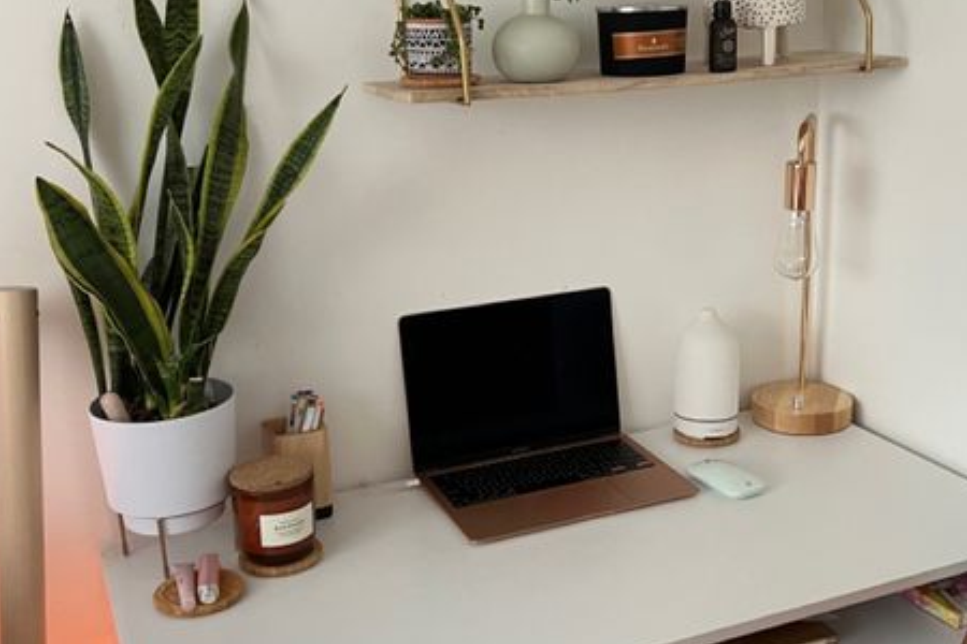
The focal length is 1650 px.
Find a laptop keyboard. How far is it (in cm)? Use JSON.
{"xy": [538, 473], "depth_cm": 234.9}
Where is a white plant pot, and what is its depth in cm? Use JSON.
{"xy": [168, 464], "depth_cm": 201.4}
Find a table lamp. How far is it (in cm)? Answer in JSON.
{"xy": [802, 269], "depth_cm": 247.1}
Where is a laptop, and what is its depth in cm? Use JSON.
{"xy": [525, 415], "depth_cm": 242.0}
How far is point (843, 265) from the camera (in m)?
2.561
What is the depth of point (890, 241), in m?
2.449
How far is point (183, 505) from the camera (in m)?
2.036
